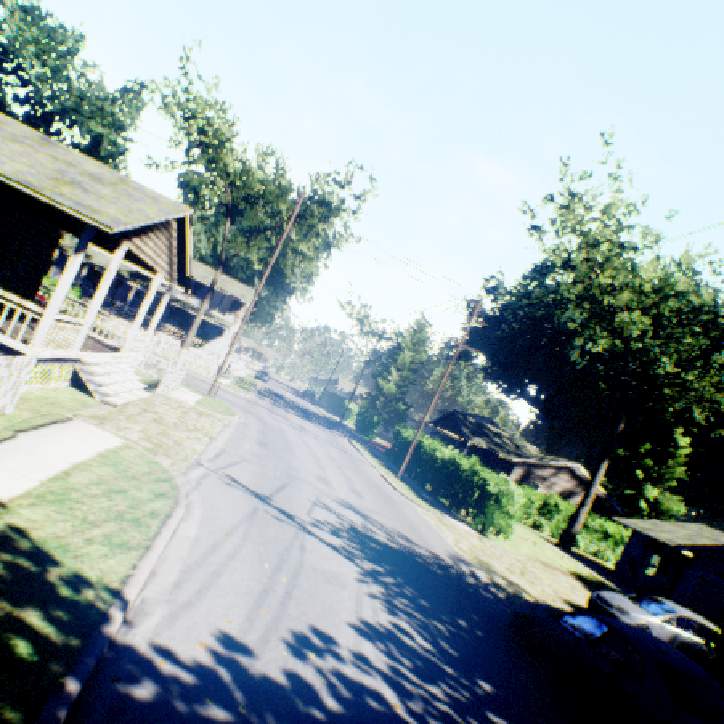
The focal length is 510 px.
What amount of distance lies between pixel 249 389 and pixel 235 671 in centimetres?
4153

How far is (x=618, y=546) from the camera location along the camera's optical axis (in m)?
42.7

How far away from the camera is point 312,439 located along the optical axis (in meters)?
31.1

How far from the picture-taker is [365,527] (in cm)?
1496

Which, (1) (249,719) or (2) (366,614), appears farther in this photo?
(2) (366,614)

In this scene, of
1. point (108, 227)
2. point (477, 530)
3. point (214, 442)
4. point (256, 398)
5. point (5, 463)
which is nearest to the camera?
point (5, 463)

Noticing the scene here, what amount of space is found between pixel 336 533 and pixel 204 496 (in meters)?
3.72

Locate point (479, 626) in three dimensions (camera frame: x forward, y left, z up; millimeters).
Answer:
(10944, -2483, -5716)

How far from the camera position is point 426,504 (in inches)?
997

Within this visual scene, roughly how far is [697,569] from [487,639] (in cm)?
1982

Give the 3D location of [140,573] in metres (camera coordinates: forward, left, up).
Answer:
(6.22, 2.84, -2.72)

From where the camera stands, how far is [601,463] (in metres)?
38.5

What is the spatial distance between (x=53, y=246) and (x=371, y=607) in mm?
19713

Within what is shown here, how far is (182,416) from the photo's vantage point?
712 inches

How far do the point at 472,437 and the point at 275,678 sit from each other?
4324cm

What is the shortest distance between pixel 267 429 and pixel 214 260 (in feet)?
188

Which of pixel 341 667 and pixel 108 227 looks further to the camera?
pixel 108 227

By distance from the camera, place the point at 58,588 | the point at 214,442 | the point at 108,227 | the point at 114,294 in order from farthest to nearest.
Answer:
the point at 114,294 > the point at 214,442 > the point at 108,227 > the point at 58,588

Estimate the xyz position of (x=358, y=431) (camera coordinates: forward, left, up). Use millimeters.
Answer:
(58826, 558, -8091)

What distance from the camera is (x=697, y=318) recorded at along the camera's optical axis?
3664 centimetres

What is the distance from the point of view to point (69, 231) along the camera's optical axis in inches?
777

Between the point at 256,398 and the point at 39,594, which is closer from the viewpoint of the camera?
the point at 39,594

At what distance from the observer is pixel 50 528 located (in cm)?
623
